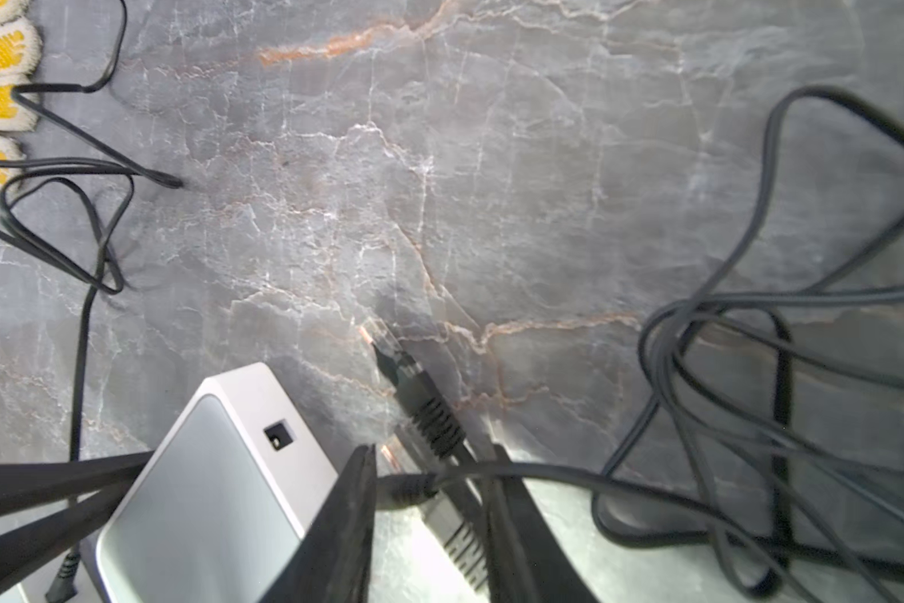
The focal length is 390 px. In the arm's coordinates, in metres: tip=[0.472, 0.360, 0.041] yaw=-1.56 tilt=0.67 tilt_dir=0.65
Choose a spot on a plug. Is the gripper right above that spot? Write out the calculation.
Plug: at (408, 387)
Where the gripper would land: (444, 443)
Offset right in the image: about -0.010 m
Offset up in the image: about 0.013 m
Image right, in the arm's axes = (cos(yaw), sin(yaw)) = (cos(-1.56), sin(-1.56)) = (0.011, -1.000)
Image up, in the arm's axes = (-sin(yaw), cos(yaw)) = (1.000, 0.011)
Move = offset right * image right + offset up * image up = -0.010 * (0.011, -1.000) + 0.013 * (1.000, 0.011) = (0.013, 0.010) m
Goal = tip + move = (0.472, 0.360) + (0.013, 0.010) = (0.485, 0.370) m
Distance to move = sqrt(0.013^2 + 0.010^2) = 0.016 m
Lined up (within 0.02 m)? 0.016 < 0.02, so yes
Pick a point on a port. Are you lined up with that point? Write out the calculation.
Port: at (279, 435)
Where the gripper would land: (444, 443)
Offset right in the image: about -0.059 m
Offset up in the image: about -0.007 m (measured parallel to the ground, though from here the point appears above the landing spot)
Image right, in the arm's axes = (cos(yaw), sin(yaw)) = (cos(-1.56), sin(-1.56)) = (0.011, -1.000)
Image up, in the arm's axes = (-sin(yaw), cos(yaw)) = (1.000, 0.011)
Move = offset right * image right + offset up * image up = -0.059 * (0.011, -1.000) + (-0.007) * (1.000, 0.011) = (-0.008, 0.059) m
Goal = tip + move = (0.472, 0.360) + (-0.008, 0.059) = (0.464, 0.419) m
Distance to move = sqrt((-0.008)^2 + 0.059^2) = 0.060 m
Lined up (within 0.02 m)? 0.060 >= 0.02, so no
